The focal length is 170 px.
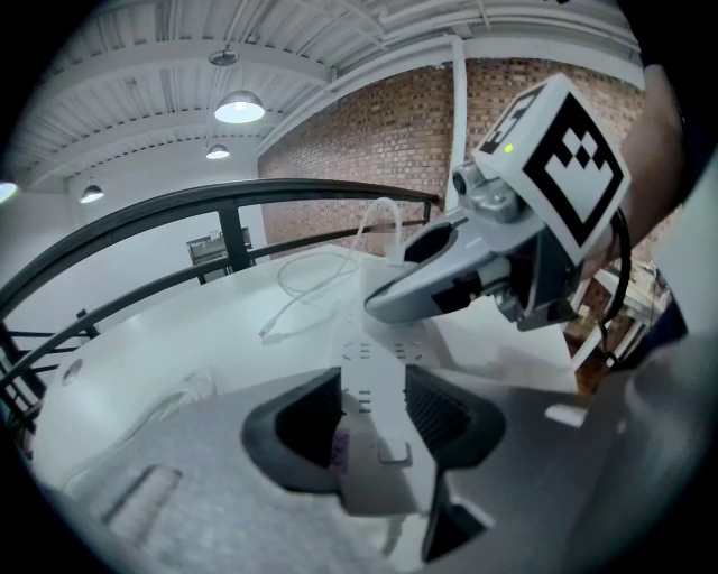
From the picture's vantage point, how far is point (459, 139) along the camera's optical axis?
972mm

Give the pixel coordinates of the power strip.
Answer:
(376,364)

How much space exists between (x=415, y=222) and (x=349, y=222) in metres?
1.22

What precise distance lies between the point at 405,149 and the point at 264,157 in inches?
173.47

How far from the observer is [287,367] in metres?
0.14

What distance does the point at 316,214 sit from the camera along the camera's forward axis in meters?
2.72

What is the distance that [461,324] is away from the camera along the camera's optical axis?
0.19m

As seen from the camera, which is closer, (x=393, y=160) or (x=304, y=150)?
(x=393, y=160)

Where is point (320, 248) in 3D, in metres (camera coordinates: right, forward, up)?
(-0.142, 0.511, 0.114)

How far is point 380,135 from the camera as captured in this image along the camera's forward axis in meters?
1.50

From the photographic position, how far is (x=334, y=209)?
93.49 inches

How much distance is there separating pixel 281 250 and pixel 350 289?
1.491 ft

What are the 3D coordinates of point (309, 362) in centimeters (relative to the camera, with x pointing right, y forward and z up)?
(-5.4, 14.9, -7.6)

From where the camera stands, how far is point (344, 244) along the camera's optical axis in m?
2.46

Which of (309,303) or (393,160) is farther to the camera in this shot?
(393,160)

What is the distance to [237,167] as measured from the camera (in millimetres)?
3653

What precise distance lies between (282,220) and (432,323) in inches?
176.68

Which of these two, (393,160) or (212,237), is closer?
(393,160)
